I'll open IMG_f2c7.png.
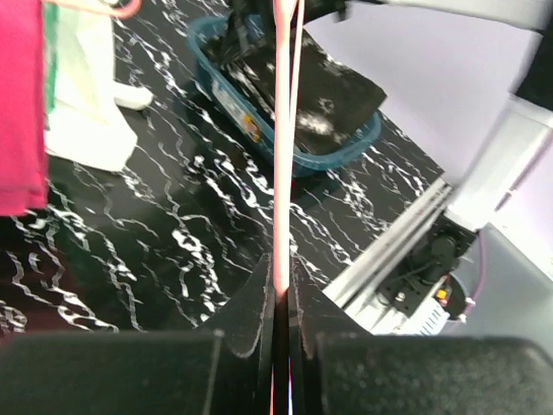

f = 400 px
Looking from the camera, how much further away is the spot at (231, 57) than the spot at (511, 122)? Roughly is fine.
About 18 cm.
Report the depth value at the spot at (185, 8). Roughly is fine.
86 cm from the camera.
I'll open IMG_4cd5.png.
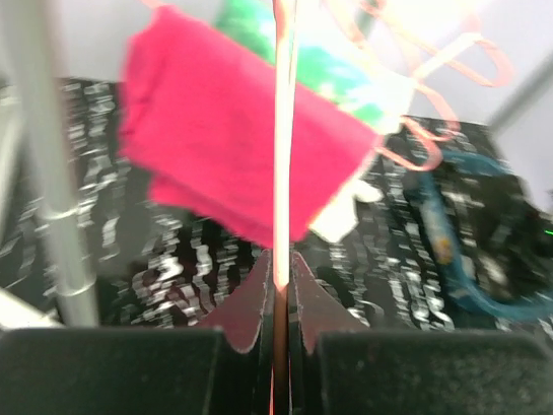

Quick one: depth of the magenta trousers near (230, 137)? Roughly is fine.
It's roughly 44 cm from the lens.
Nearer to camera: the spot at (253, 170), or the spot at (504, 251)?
the spot at (253, 170)
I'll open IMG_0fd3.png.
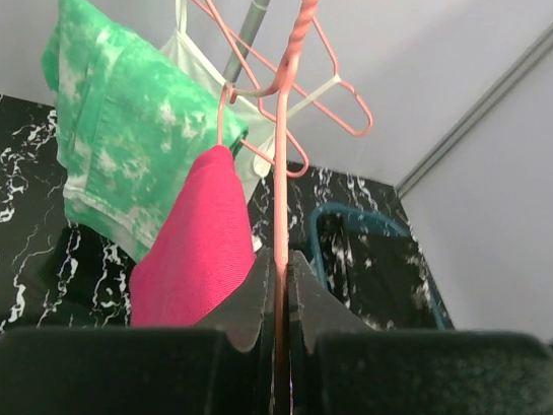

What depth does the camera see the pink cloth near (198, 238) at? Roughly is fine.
About 25 cm.
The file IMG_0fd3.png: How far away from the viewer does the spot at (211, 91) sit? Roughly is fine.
It's 58 cm away.
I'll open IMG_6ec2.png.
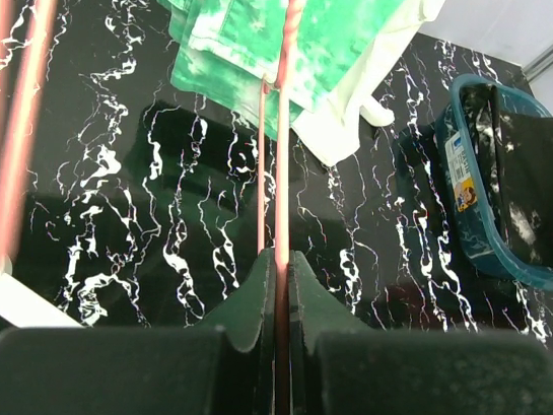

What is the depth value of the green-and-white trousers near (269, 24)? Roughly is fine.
The camera is 37 cm from the green-and-white trousers near (269, 24).
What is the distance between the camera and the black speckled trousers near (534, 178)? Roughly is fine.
I'd say 64 cm.
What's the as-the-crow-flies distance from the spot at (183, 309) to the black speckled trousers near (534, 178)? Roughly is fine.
60 cm
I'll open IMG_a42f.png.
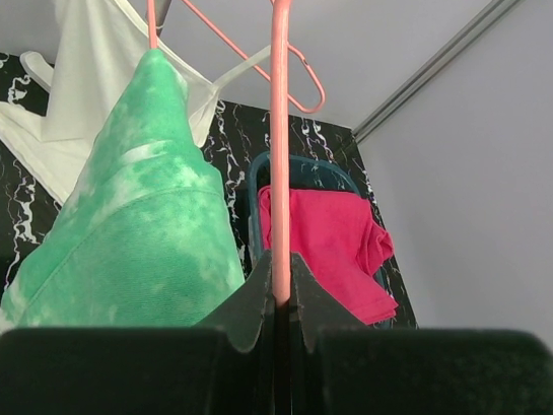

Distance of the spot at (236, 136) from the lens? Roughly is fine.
82 cm from the camera.
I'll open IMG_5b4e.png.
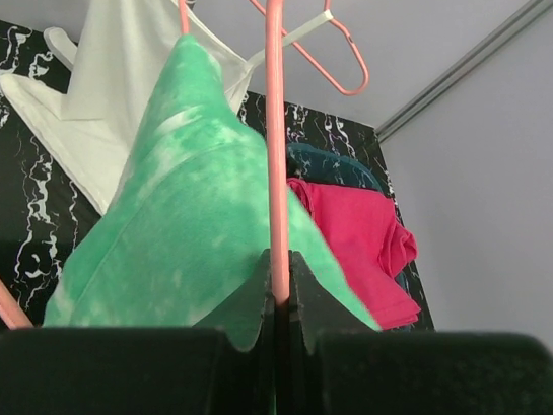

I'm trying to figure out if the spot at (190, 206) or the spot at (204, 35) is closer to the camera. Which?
The nearer one is the spot at (190, 206).
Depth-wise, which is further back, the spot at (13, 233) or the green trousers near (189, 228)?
The spot at (13, 233) is deeper.
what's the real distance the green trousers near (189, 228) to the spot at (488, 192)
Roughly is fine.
75 cm
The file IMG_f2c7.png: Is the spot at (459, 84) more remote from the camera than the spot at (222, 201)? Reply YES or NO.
YES.
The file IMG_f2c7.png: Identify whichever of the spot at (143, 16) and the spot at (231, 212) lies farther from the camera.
The farther one is the spot at (143, 16).
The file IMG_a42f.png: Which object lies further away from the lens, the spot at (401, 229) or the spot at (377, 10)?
The spot at (401, 229) is the farther one.
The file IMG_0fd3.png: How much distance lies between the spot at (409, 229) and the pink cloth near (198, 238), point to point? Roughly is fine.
Somewhere around 86 cm.
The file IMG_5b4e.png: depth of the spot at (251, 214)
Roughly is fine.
Around 16 cm.
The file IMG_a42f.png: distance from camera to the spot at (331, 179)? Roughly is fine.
81 cm or so.
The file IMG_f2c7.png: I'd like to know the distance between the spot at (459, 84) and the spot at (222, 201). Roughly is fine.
Roughly 54 cm in a straight line.
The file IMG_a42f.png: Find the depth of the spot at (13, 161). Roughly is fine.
58 cm, roughly.
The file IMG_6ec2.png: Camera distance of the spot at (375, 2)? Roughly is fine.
Roughly 32 cm.
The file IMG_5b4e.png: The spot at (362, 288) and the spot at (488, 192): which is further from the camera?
Looks like the spot at (488, 192).
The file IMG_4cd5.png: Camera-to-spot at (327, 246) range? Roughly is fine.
That's 72 cm.
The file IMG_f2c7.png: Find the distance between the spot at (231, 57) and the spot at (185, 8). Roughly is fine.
It comes to 33 cm.
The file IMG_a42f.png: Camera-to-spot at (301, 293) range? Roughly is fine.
It's roughly 10 cm from the lens.
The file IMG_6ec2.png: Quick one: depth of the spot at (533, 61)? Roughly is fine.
About 91 cm from the camera.
